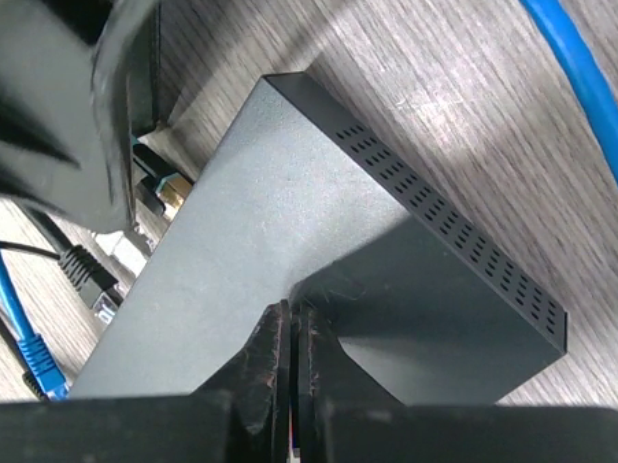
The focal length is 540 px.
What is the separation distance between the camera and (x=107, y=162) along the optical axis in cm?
12.1

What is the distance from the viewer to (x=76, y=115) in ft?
0.353

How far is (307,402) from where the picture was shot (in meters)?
0.079

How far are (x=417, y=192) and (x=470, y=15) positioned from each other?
44 millimetres

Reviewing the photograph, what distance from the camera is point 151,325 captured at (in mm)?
174

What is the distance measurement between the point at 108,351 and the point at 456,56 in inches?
5.75

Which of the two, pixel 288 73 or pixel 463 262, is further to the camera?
pixel 288 73

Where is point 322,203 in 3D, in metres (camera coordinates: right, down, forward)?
(0.003, -0.007, 0.137)

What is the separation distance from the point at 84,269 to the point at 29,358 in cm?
5.8

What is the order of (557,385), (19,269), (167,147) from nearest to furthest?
(557,385) → (167,147) → (19,269)

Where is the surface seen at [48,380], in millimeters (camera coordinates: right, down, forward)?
(-115, 66, 233)

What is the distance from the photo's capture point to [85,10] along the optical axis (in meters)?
0.087

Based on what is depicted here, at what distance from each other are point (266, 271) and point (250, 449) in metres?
0.107

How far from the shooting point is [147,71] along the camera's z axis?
16.0 cm

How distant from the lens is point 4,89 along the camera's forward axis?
104mm

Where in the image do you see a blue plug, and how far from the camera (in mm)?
(40, 358), 230 mm

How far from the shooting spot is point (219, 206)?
14.9 centimetres

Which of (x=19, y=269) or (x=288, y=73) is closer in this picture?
(x=288, y=73)
